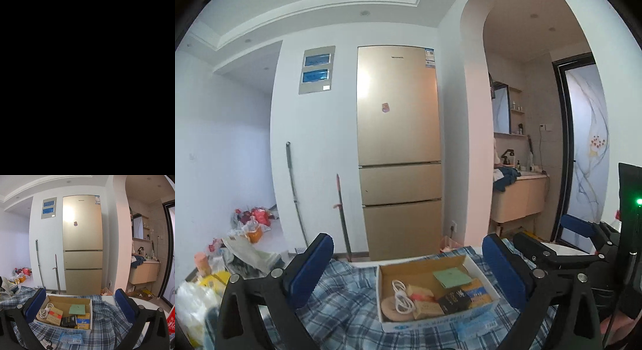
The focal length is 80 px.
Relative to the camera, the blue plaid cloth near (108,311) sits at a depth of 12.8 in.
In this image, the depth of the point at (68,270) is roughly 43.0 in.
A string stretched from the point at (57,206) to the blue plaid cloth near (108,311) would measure 72.3 in.
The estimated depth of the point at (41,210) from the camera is 51.8 in.
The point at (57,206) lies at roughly 52.4 in from the camera.
